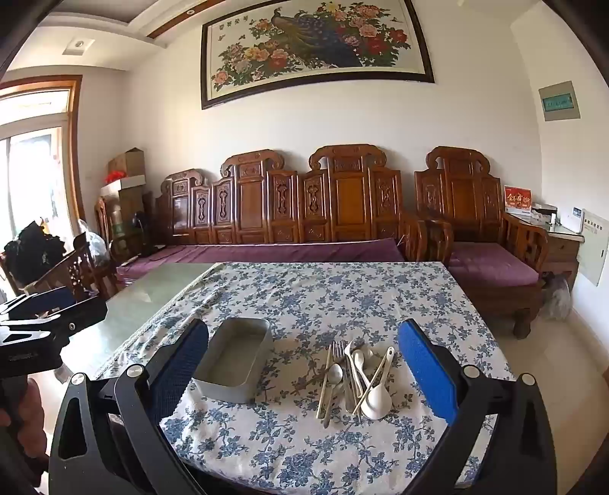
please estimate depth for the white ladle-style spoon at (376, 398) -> 0.33 m
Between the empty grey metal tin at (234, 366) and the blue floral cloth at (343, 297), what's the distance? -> 0.37 m
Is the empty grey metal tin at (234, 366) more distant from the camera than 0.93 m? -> no
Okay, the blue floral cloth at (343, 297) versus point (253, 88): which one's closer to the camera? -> the blue floral cloth at (343, 297)
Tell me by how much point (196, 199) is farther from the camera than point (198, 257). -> 0.28 m
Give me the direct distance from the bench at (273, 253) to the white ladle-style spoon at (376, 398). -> 1.20 m
